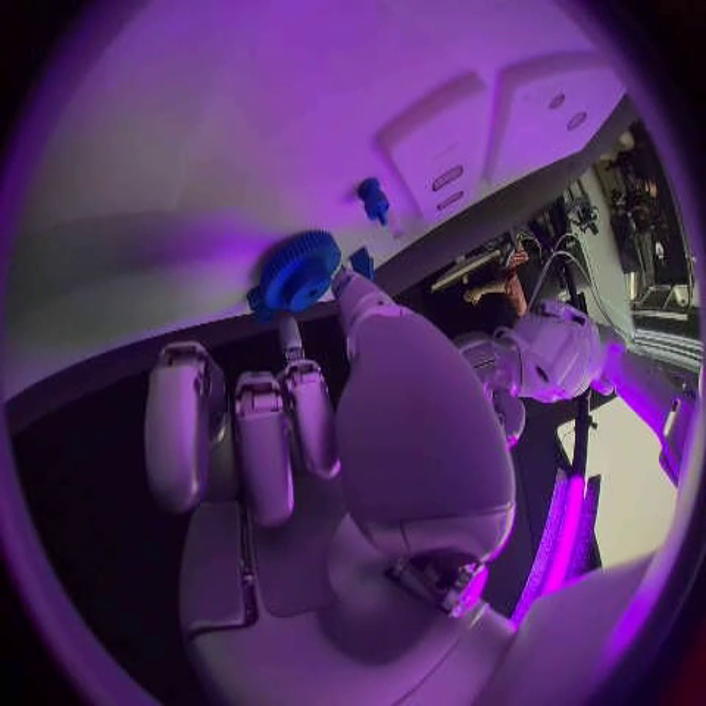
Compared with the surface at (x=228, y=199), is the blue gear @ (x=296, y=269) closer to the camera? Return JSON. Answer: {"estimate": false}
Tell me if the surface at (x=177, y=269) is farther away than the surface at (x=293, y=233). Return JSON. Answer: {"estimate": false}
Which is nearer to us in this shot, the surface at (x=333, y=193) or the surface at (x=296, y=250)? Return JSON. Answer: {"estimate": "surface at (x=333, y=193)"}
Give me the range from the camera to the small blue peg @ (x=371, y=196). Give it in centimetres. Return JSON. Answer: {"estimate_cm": 9.7}
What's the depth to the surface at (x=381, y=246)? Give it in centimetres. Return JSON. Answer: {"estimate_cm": 19.8}
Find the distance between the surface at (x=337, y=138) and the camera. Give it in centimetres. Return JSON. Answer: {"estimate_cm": 6.1}
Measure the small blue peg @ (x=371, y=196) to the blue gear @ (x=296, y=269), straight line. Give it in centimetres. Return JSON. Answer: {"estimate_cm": 5.9}
